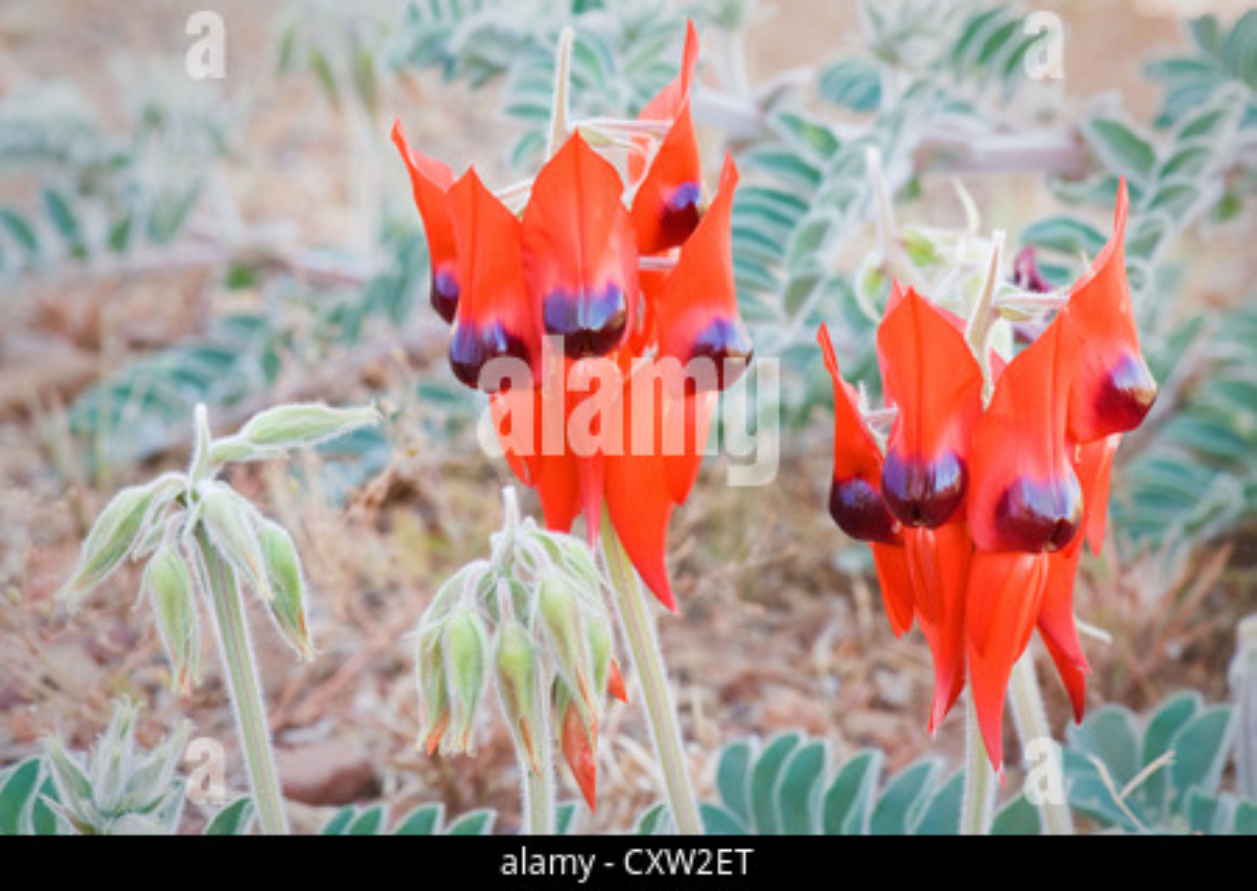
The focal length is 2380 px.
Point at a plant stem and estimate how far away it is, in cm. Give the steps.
Pixel: (652, 682)
Opposite edges: (604, 509), (694, 833)
Size in pixels = sqrt((694 - 604)^2 + (833 - 509)^2) = 336 px
Physical size ≈ 7.1 cm
Depth = focal length * physical size / size in pixels = 2380 * 7.1 / 336 = 50.3 cm
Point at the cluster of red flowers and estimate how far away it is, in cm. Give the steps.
Pixel: (993, 481)
Opposite edges: (931, 727), (1121, 191)
Size in pixels = sqrt((1121 - 931)^2 + (727 - 191)^2) = 569 px
Physical size ≈ 11.0 cm
Depth = focal length * physical size / size in pixels = 2380 * 11.0 / 569 = 46.0 cm
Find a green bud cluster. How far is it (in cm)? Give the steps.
Pixel: (208, 526)
Opposite edges: (74, 607), (372, 406)
Size in pixels = sqrt((372 - 74)^2 + (607 - 406)^2) = 359 px
Physical size ≈ 7.4 cm
Depth = focal length * physical size / size in pixels = 2380 * 7.4 / 359 = 49.1 cm
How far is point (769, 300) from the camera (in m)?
0.705
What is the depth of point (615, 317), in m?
0.462
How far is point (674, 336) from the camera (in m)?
0.476
